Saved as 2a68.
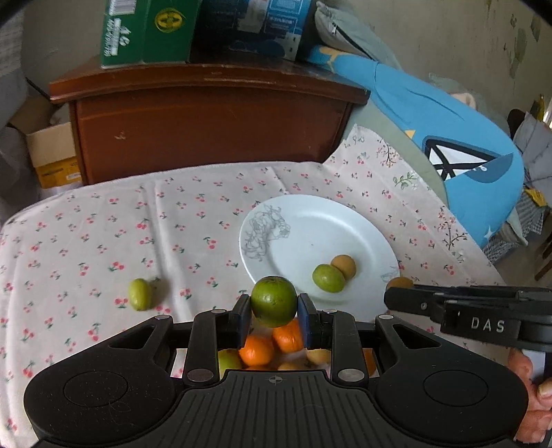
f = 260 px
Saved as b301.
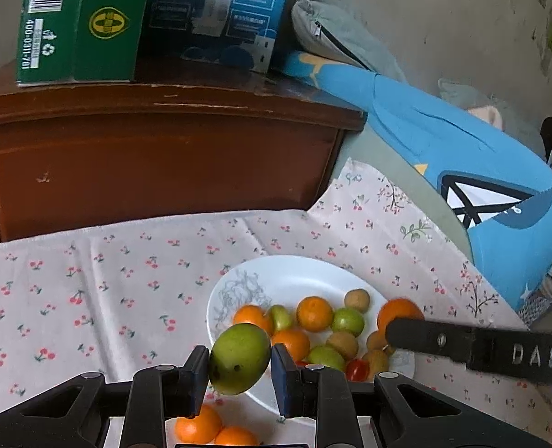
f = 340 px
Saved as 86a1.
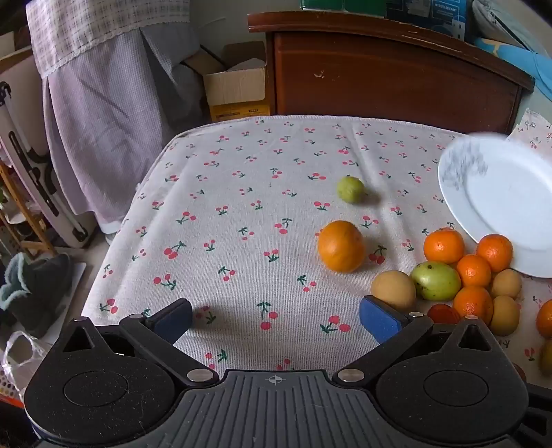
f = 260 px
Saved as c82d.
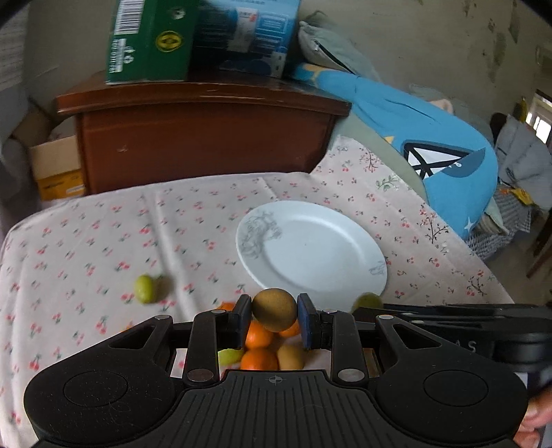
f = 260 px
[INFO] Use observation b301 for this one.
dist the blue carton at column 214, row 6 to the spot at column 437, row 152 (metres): 0.419
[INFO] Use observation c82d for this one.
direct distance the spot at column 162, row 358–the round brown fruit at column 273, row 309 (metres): 0.077
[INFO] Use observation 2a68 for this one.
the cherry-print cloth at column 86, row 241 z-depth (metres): 0.248
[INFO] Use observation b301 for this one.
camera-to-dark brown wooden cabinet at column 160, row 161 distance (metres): 0.360
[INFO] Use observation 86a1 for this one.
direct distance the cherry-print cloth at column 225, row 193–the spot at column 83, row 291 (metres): 0.595
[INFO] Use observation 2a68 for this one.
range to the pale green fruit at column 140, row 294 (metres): 0.210
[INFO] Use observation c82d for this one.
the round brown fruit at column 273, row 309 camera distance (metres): 0.141
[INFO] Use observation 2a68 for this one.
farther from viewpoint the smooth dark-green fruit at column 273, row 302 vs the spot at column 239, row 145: spot at column 239, row 145
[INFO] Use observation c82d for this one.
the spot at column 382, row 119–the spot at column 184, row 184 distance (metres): 0.356
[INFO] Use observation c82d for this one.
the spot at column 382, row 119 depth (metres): 0.387
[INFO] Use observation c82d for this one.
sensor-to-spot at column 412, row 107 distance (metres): 0.333
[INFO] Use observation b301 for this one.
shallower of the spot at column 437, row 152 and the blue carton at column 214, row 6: spot at column 437, row 152
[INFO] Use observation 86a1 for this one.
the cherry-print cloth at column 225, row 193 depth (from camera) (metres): 0.240
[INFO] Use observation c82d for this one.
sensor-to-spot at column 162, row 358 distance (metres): 0.073
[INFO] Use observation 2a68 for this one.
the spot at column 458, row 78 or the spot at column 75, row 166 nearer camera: spot at column 75, row 166
